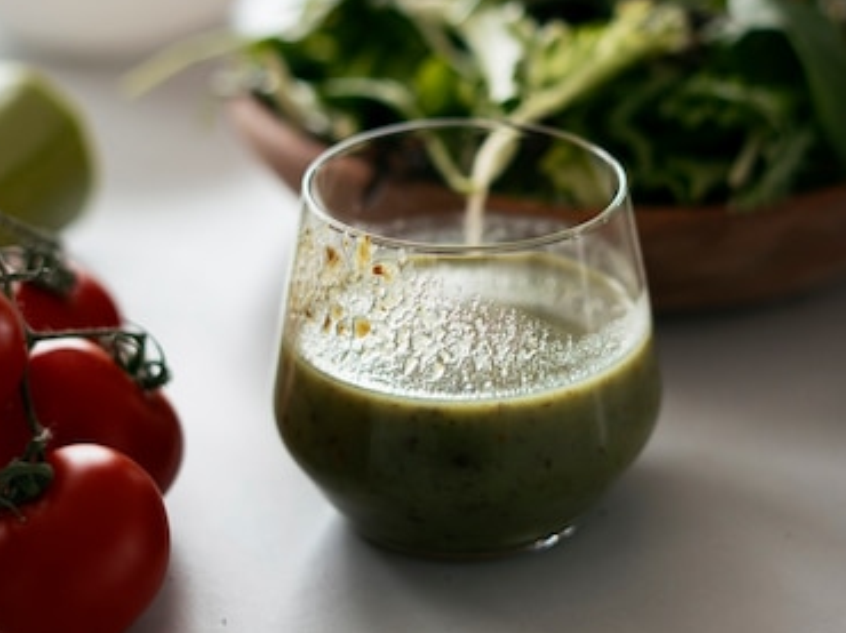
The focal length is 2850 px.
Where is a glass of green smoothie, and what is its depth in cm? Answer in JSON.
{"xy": [467, 334], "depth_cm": 66.1}
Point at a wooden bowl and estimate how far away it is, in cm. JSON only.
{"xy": [728, 234], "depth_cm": 76.7}
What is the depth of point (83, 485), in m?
0.647
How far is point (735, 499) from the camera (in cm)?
72.1
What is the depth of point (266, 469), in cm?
73.8
